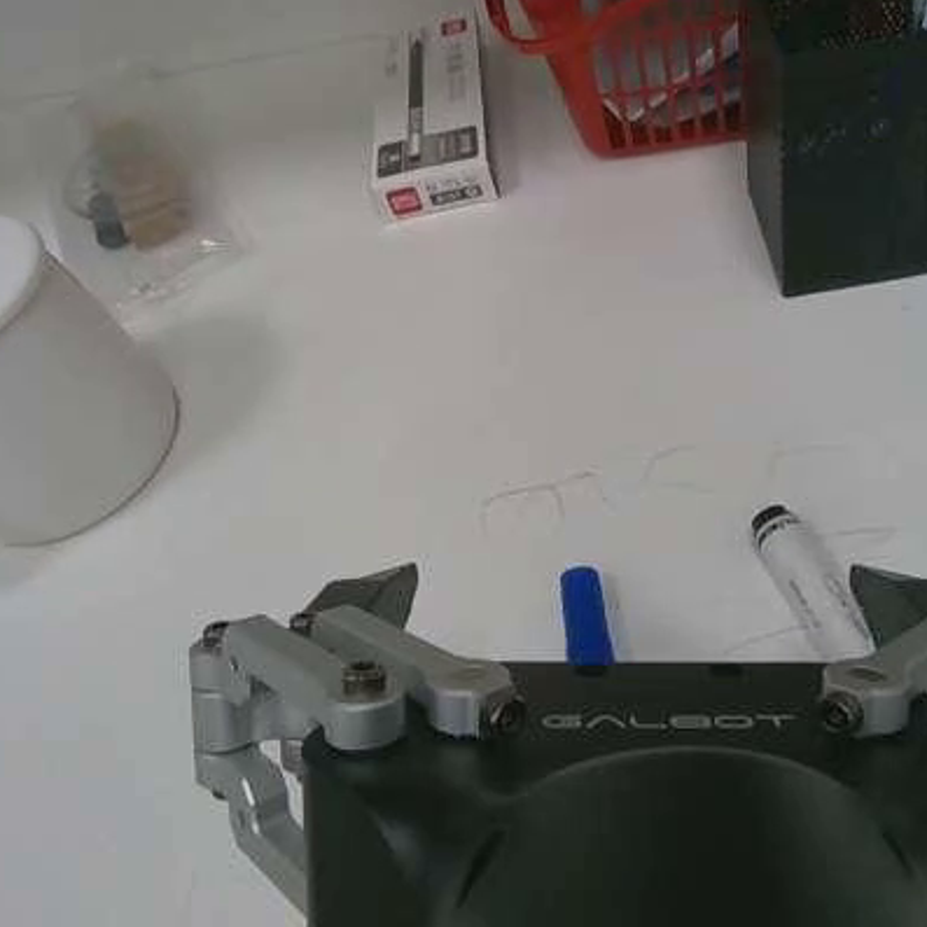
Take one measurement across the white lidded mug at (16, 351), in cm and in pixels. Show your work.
Real size: about 12.1 cm
Edges: (16, 220), (16, 542)
Size in pixels = 542 - 220 = 322 px
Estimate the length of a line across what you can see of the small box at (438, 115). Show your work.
Real size: about 5.8 cm
Edges: (374, 124), (485, 110)
Size in pixels = sqrt((485 - 374)^2 + (124 - 110)^2) = 112 px
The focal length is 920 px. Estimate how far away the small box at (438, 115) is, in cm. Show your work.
Distance = focal length * real size / size in pixels = 920 * 5.8 / 112 = 47.6 cm
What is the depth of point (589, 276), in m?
0.398
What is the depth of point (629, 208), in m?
0.423
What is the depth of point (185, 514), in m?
0.352
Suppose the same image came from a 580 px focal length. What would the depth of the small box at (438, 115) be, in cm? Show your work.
Distance = focal length * real size / size in pixels = 580 * 5.8 / 112 = 30.0 cm
